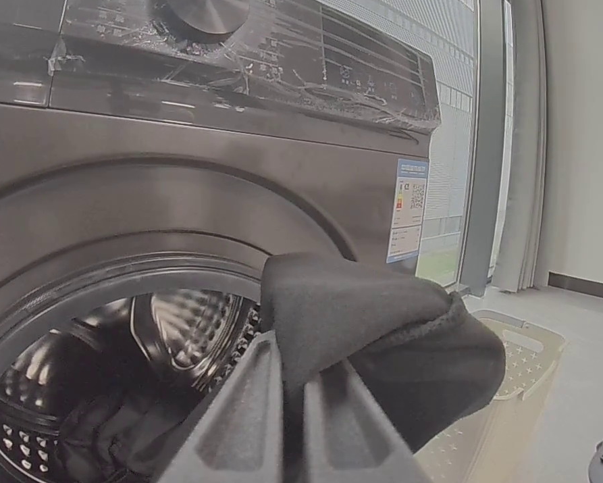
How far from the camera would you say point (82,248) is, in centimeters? Around 18.8 cm.
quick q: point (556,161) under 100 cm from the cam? No.
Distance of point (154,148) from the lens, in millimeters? It's roughly 190 mm from the lens.
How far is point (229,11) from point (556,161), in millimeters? Close to 2392 mm.
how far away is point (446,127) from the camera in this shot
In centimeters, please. I'd say 159.3 cm.
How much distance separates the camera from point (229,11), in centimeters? The depth is 18.1 cm.
